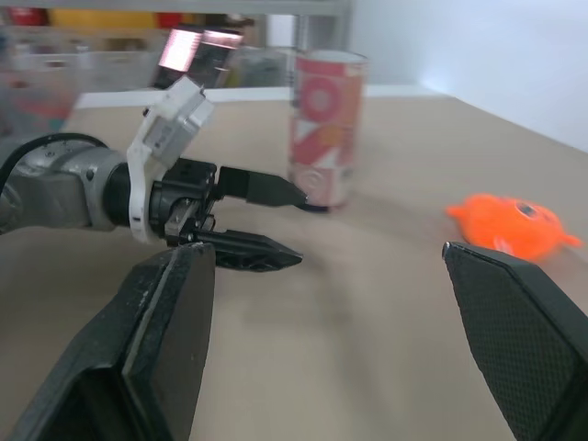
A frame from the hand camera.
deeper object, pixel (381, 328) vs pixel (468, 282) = pixel (381, 328)
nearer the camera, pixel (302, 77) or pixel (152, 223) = pixel (152, 223)
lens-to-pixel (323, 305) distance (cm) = 26.8
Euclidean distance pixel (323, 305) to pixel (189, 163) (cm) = 14.3
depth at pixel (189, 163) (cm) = 26.0
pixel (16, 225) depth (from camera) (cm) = 24.1
